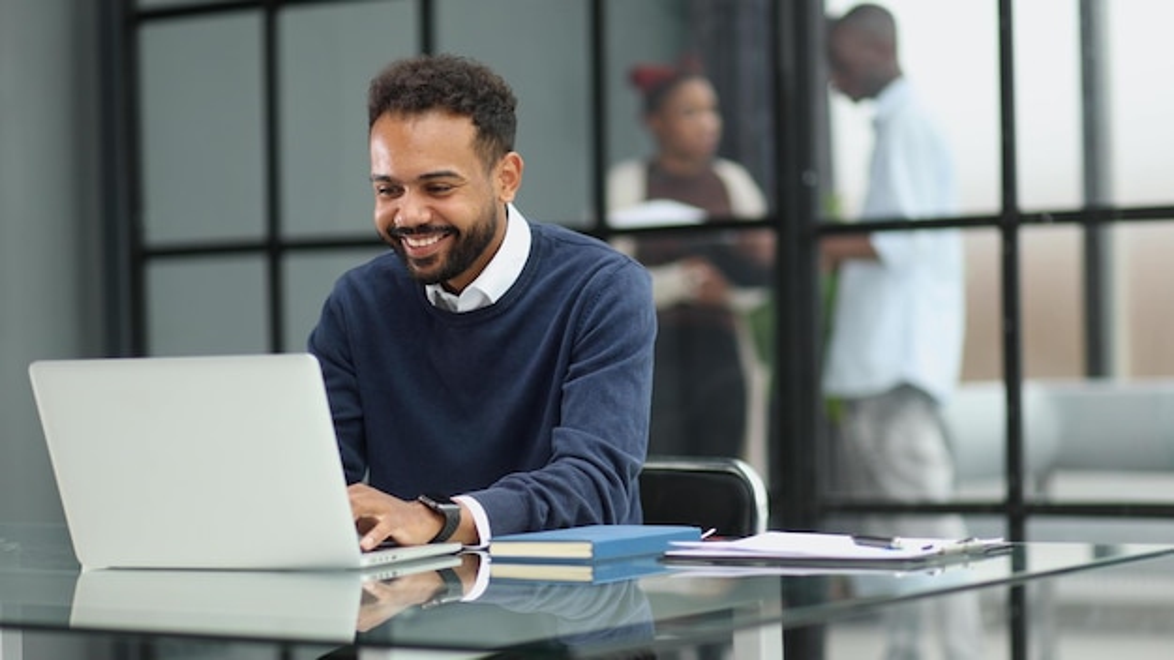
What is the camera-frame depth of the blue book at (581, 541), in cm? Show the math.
Edge pixels: (490, 541), (701, 540)
Physical size across the view ~ 20.6 cm
Size in the image = sqrt((701 - 490)**2 + (541 - 540)**2) = 211 px
Focal length ~ 4250 px
Depth = focal length * physical size / size in the image = 4250 * 20.6 / 211 = 414.9 cm
